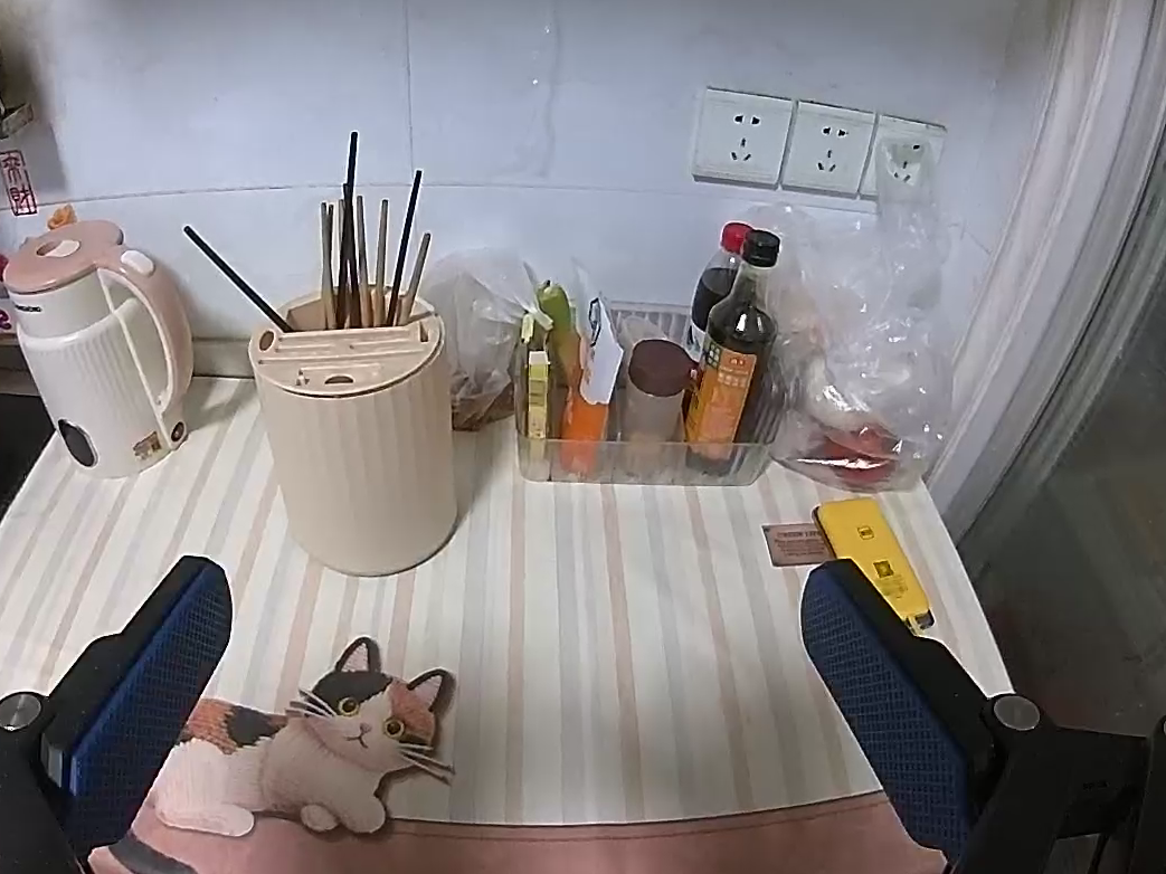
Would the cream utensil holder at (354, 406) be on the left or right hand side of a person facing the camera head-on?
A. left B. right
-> B.
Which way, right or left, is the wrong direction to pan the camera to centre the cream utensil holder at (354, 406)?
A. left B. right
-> B.
